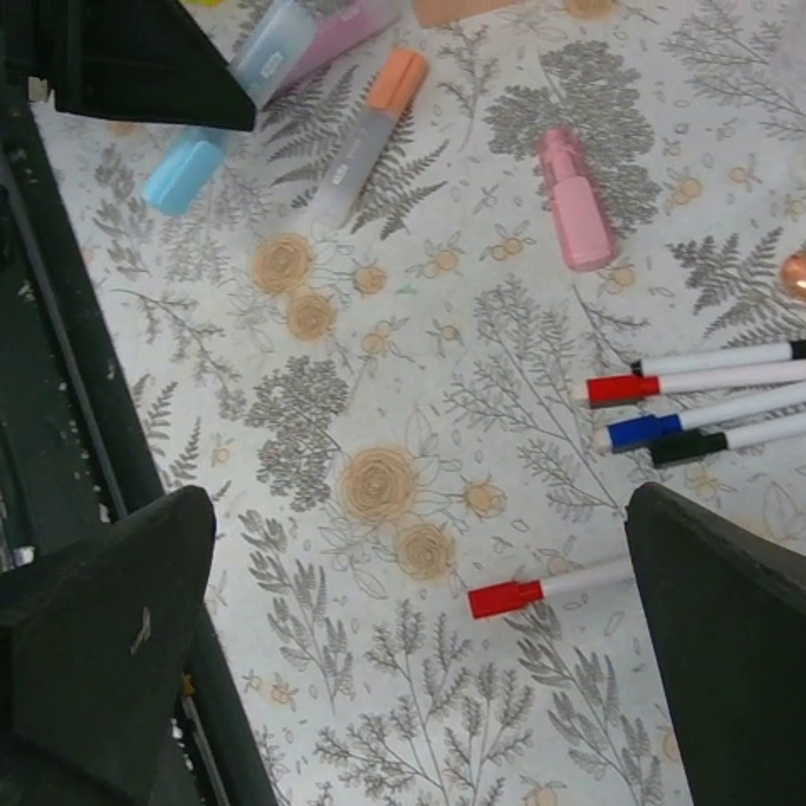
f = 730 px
> If the pink highlighter at (581, 225) and the pale blue highlighter at (187, 172) were packed in a box in reverse order from how the photo shows them, which side would the pale blue highlighter at (187, 172) be on, left or right?
right
> If a card slides sideways across the lens and the pink highlighter at (581, 225) is still visible after the purple highlighter at (350, 34) is hidden, which side did the card come from, left or right?
left
